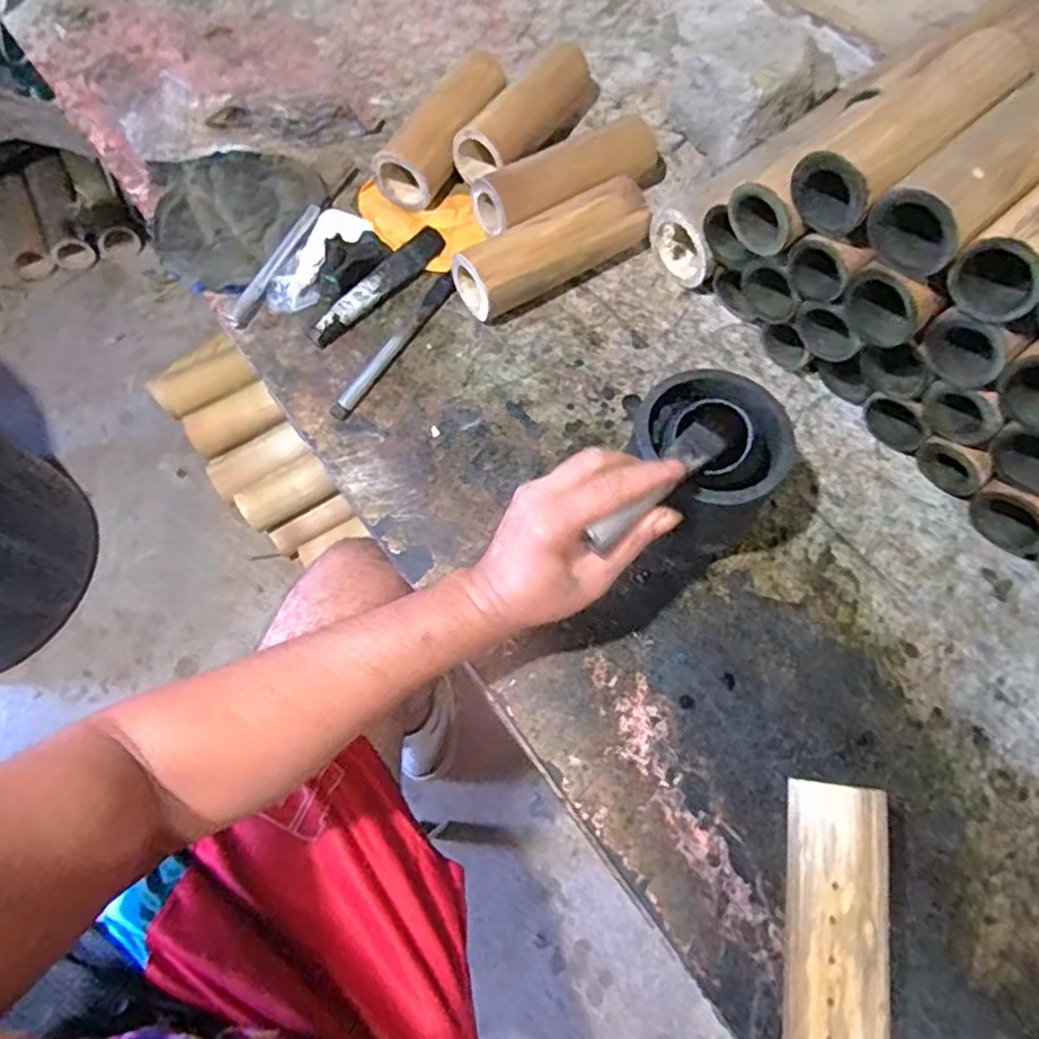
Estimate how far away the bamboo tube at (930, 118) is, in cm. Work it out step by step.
Edge pixels: (811, 228), (1038, 29)
True span ≈ 20.5 cm
Span in the image = √((1038 - 811)² + (228 - 29)²) = 302 px
Focal length ≈ 660 px
Distance = focal length × true span / span in the image = 660 × 20.5 / 302 = 44.8 cm
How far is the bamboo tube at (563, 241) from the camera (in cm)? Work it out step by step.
Edge pixels: (459, 295), (648, 204)
True span ≈ 18.8 cm
Span in the image = √((648 - 459)² + (295 - 204)²) = 210 px
Distance = focal length × true span / span in the image = 660 × 18.8 / 210 = 59.1 cm
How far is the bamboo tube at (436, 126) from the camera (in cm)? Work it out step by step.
Edge pixels: (497, 61), (386, 199)
True span ≈ 17.5 cm
Span in the image = √((497 - 386)² + (199 - 61)²) = 177 px
Distance = focal length × true span / span in the image = 660 × 17.5 / 177 = 65.3 cm
